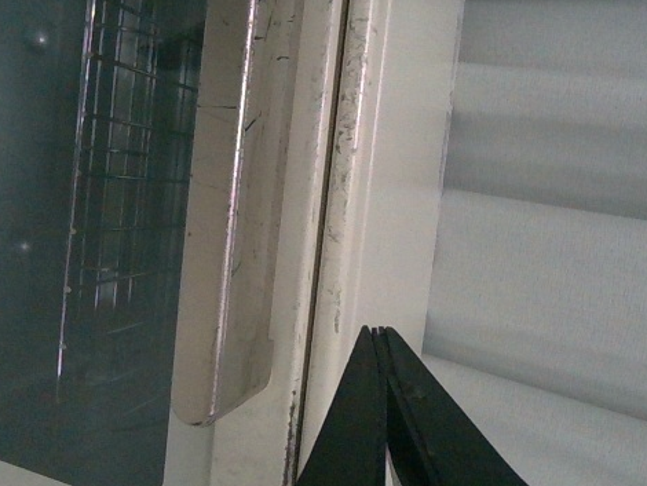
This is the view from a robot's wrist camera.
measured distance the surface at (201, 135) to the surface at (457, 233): 239 mm.
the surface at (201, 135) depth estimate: 113 mm.
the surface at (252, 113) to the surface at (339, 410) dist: 64 mm.
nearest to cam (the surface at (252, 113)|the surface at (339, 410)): The surface at (339, 410).
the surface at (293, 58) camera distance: 127 mm.
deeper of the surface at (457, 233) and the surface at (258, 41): The surface at (457, 233).
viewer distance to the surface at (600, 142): 303 mm.
